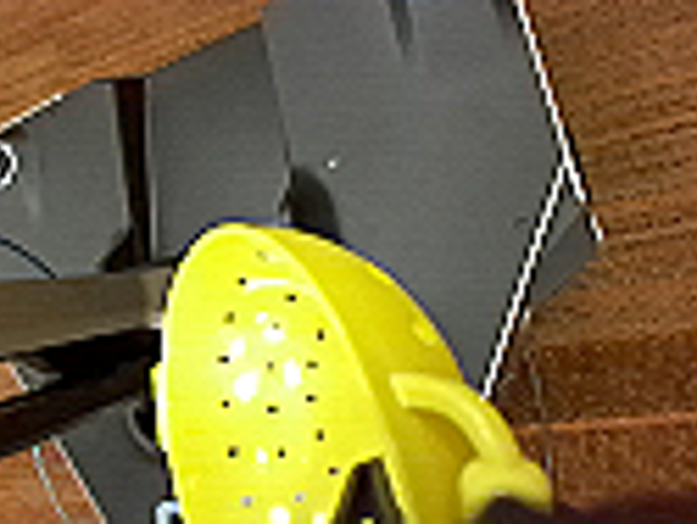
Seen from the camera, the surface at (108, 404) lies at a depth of 257 mm.
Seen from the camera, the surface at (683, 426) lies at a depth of 608 mm.
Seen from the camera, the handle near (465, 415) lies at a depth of 113 mm.
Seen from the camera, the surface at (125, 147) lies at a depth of 561 mm.
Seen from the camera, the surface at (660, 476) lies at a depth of 609 mm.
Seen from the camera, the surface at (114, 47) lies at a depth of 850 mm.
